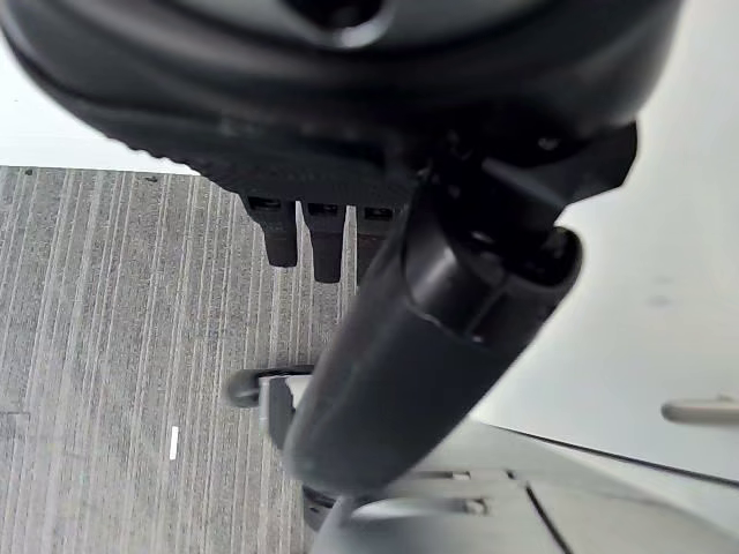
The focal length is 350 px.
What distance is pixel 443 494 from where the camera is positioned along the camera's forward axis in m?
0.075

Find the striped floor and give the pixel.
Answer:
(116,346)

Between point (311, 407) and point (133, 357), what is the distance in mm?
653

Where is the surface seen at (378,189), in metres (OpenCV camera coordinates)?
(-0.001, -0.019, 0.066)

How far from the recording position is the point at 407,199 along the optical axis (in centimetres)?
6.9

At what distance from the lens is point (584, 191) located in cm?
5.1

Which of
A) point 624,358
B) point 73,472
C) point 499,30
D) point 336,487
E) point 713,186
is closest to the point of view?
point 499,30

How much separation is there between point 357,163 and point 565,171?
0.030 metres

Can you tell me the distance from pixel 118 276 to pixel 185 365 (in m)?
0.199

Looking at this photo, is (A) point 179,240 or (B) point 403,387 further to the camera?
(A) point 179,240

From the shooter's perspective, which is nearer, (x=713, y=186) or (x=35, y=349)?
(x=713, y=186)

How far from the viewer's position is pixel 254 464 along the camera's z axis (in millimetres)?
551

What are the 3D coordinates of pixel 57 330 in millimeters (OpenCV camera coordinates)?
(-537, 69, 574)

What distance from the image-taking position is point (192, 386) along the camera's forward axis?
1.883 ft

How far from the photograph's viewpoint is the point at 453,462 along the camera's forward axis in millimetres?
87

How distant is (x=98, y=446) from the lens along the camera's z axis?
0.537 metres

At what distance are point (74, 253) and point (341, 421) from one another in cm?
76.4

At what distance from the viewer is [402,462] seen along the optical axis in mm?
65
